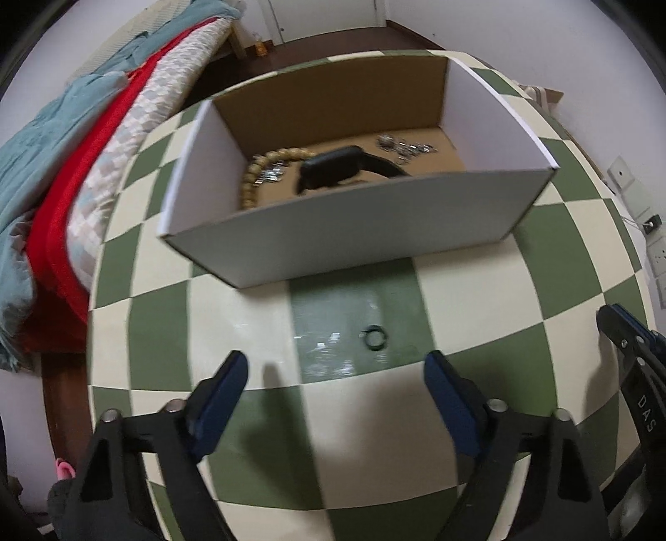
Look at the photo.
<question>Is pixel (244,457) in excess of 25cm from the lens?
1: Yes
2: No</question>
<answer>2: No</answer>
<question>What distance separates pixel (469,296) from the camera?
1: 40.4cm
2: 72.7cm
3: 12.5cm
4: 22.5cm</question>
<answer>3: 12.5cm</answer>
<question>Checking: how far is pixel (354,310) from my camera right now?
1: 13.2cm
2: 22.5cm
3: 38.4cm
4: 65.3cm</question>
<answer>1: 13.2cm</answer>
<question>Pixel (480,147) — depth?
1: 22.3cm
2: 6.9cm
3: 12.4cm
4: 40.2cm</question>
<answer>3: 12.4cm</answer>
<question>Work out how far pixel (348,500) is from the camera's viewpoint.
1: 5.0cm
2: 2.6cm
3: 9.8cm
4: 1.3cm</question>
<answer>3: 9.8cm</answer>
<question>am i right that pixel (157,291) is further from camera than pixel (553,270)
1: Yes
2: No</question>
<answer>1: Yes</answer>
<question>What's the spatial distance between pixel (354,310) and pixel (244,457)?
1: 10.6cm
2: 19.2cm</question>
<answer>1: 10.6cm</answer>
